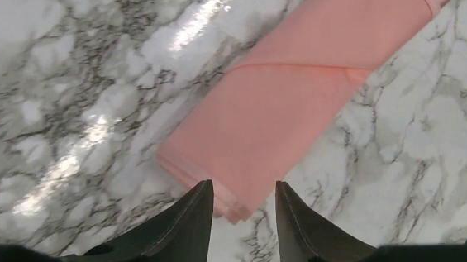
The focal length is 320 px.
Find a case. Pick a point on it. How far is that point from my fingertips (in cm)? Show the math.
Where the fingertips would meet: at (241, 188), depth ≈ 14.9 cm
Case: at (302, 102), depth ≈ 24.1 cm
Ahead = object depth - fingertip depth = 24.1 - 14.9 = 9.2 cm
Right of the fingertips ≈ 4.2 cm
Down from the fingertips ≈ -5.2 cm
Distance = sqrt(ahead^2 + right^2 + down^2) = sqrt(9.2^2 + 4.2^2 + (-5.2)^2) = 11.4 cm
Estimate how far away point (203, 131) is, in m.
0.22
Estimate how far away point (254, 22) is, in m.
0.25
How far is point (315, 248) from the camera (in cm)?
7.4
